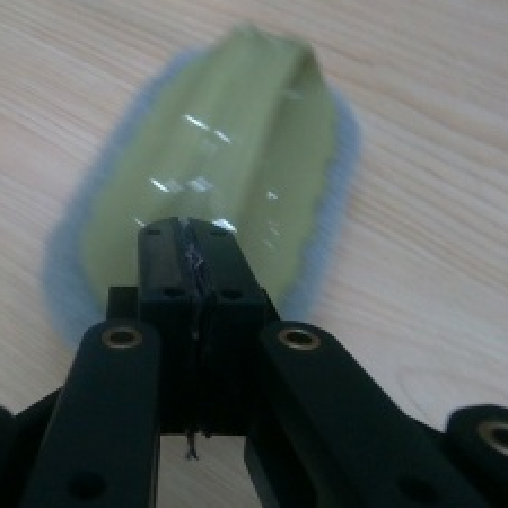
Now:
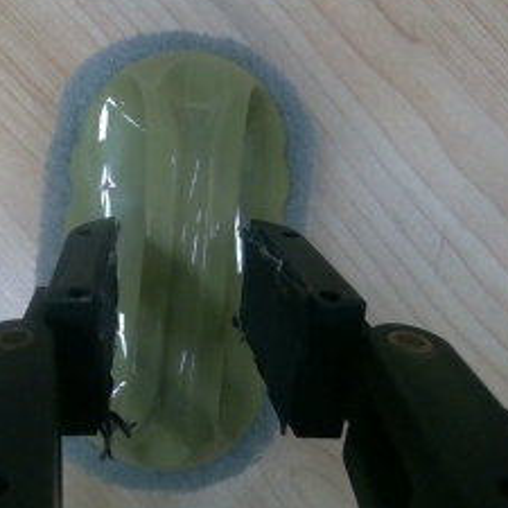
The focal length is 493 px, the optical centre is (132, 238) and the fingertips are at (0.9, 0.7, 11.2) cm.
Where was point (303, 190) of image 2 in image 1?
[342, 162]
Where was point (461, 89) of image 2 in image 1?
[424, 85]
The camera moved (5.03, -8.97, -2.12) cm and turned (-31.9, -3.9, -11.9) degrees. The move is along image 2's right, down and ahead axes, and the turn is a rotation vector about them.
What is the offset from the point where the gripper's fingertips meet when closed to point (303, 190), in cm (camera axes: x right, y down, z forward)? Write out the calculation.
In image 1: (342, 162)
Lens distortion: small
Without the rotation = (342, 162) rotated by (31.9, 3.9, 11.9) degrees = (497, -120)
Disparity in y = -120 - 190 = -310 px
Pixels from centre = -120 - 238 = -358 px
Depth = (focal length * move down - pixels from centre * move ahead) / disparity = (493 * (-8.97) - (-358) * (-2.12)) / (-310) = (-4422.21 - 758.96) / (-310) = -5181.17 / (-310) = 16.7 cm
Right of the camera = (x - centre x) * depth / focal length = (303 - 132) * 16.7 / 493 = 5.8 cm
Down from the camera = (y - centre y) * depth / focal length = (190 - 238) * 16.7 / 493 = -1.6 cm
Offset = (right, down, depth) - fingertips = (5.8, -1.6, 16.7) - (0.9, 0.7, 11.2) = (4.9, -2.3, 5.5) cm
Between the fingers? no
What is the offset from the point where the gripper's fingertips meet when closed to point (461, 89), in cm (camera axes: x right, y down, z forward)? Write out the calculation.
In image 1: (424, 85)
Lens distortion: small
Without the rotation = (424, 85) rotated by (31.9, 3.9, 11.9) degrees = (680, -233)
Disparity in y = -233 - 89 = -322 px
Pixels from centre = -233 - 238 = -471 px
Depth = (focal length * move down - pixels from centre * move ahead) / disparity = (493 * (-8.97) - (-471) * (-2.12)) / (-322) = (-4422.21 - 998.52) / (-322) = -5420.73 / (-322) = 16.8 cm
Right of the camera ~ 11.4 cm
Down from the camera ~ -5.2 cm
Offset = (right, down, depth) - fingertips = (11.4, -5.2, 16.8) - (0.9, 0.7, 11.2) = (10.5, -5.9, 5.6) cm
Between the fingers? no
